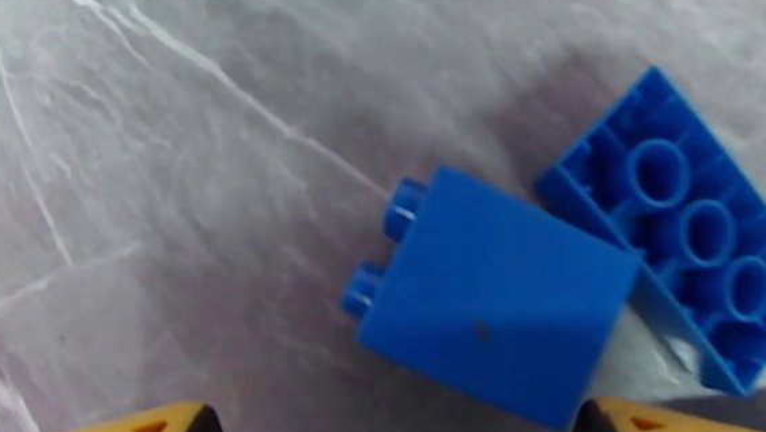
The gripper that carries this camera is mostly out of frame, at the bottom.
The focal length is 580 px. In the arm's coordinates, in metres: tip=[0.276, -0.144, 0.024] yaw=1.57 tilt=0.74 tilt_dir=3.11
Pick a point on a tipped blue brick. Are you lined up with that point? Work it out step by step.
Tipped blue brick: at (493, 300)
Where the gripper would land, going straight down: (409, 406)
Gap right in the picture ≈ 0.011 m
Gap up in the picture ≈ 0.022 m
Picture right, in the arm's axes = (cos(yaw), sin(yaw)) = (cos(1.57), sin(1.57)) = (0.001, 1.000)
Picture up, in the arm's axes = (-sin(yaw), cos(yaw)) = (-1.000, 0.001)
Move = gap right × picture right + gap up × picture up = 0.011 × (0.001, 1.000) + 0.022 × (-1.000, 0.001) = (-0.022, 0.011) m
Target = tip + move = (0.276, -0.144) + (-0.022, 0.011) = (0.254, -0.133) m
Distance to move = √((-0.022)² + 0.011²) = 0.025 m
Lined up (within 0.02 m)? 0.025 ≥ 0.02, so no
